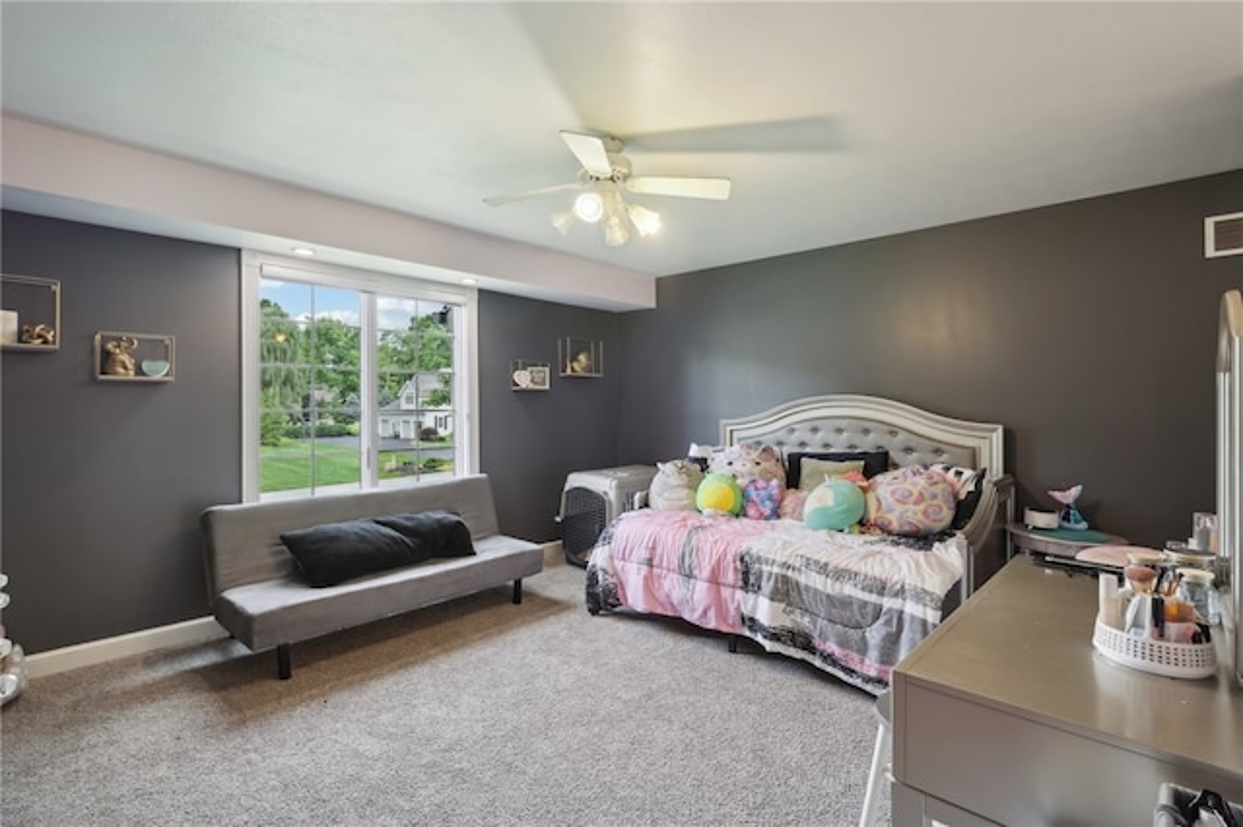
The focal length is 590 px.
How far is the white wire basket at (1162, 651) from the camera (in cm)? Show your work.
Endpoints: (1092, 640), (1216, 666)
True size ≈ 22.7 cm
Size in the image = √((1216 - 1092)² + (666 - 640)²) = 127 px
Distance = focal length · true size / size in the image = 590 · 22.7 / 127 = 105.5 cm
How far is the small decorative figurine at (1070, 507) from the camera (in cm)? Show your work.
Endpoints: (1073, 485), (1080, 530)
True size ≈ 24.5 cm
Size in the image = √((1080 - 1073)² + (530 - 485)²) = 46 px
Distance = focal length · true size / size in the image = 590 · 24.5 / 46 = 314.2 cm
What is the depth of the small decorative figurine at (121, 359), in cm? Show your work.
Endpoints: (119, 334), (119, 379)
True size ≈ 22.5 cm
Size in the image = 379 - 334 = 45 px
Distance = focal length · true size / size in the image = 590 · 22.5 / 45 = 295.0 cm
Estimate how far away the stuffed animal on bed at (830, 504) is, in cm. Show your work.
Endpoints: (803, 505), (866, 505)
True size ≈ 34.1 cm
Size in the image = 866 - 803 = 63 px
Distance = focal length · true size / size in the image = 590 · 34.1 / 63 = 319.3 cm
